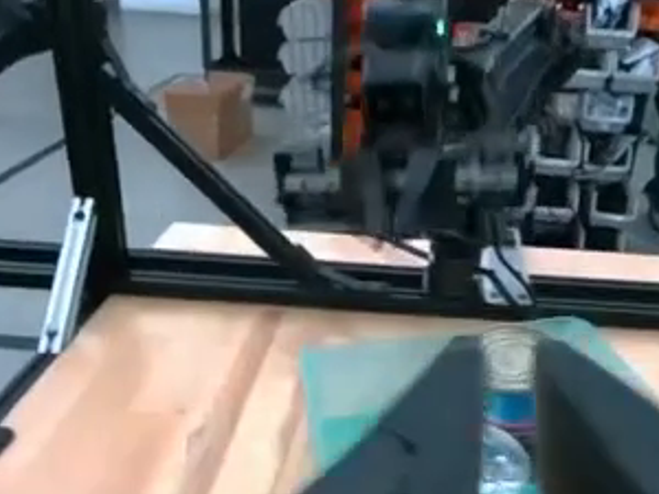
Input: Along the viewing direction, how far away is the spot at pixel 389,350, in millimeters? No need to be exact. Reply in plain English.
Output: The depth is 656 millimeters.
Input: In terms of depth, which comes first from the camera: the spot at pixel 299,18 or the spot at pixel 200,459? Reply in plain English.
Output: The spot at pixel 200,459 is nearer the lens.
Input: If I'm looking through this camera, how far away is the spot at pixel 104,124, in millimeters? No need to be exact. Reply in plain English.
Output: Depth: 699 millimeters.
